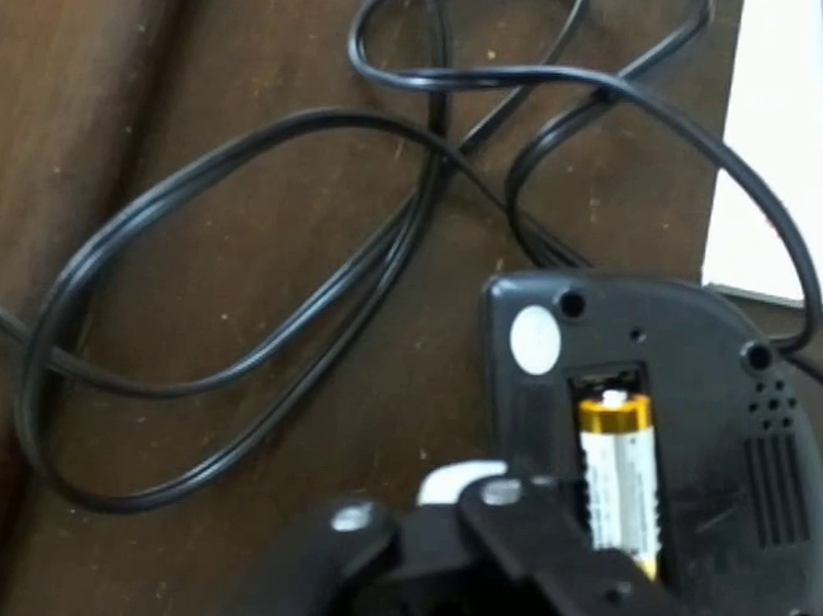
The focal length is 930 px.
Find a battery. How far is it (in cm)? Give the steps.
Position in the image: (611, 413)
Edge pixels: (586, 488), (656, 481)
Apparent span = sqrt((656 - 586)^2 + (488 - 481)^2) = 70 px
Physical span: about 1.4 cm
Distance from the camera = focal length * physical span / apparent span = 930 * 1.4 / 70 = 18.6 cm
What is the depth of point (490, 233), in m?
0.23
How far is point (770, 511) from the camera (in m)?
0.19
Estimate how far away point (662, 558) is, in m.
0.18
